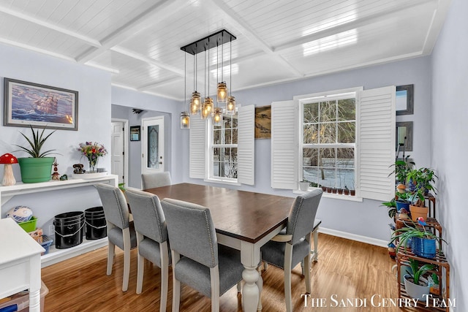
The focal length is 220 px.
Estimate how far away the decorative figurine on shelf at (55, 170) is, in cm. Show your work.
Edges: (55, 157), (55, 180)
Physical size ≈ 27.8 cm
Size in the image = 180 - 157 = 23 px
Depth = focal length × physical size / size in the image = 220 × 27.8 / 23 = 265.9 cm
